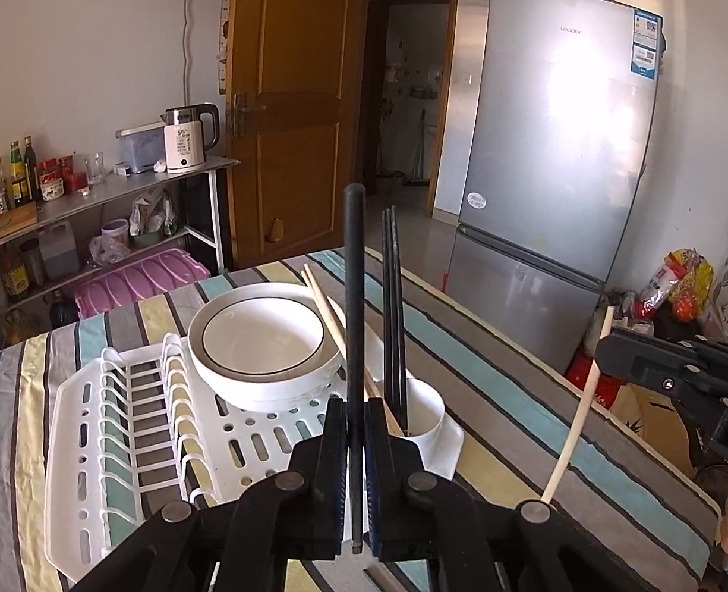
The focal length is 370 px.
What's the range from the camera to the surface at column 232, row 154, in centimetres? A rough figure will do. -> Somewhere near 134cm.
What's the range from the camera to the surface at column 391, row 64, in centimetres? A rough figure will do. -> Somewhere near 309cm.
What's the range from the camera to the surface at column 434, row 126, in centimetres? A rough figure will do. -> Somewhere near 366cm.
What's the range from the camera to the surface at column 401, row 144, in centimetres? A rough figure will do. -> Somewhere near 364cm.
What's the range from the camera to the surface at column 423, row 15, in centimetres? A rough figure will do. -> Somewhere near 253cm.
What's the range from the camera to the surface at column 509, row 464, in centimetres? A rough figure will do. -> Somewhere near 31cm.
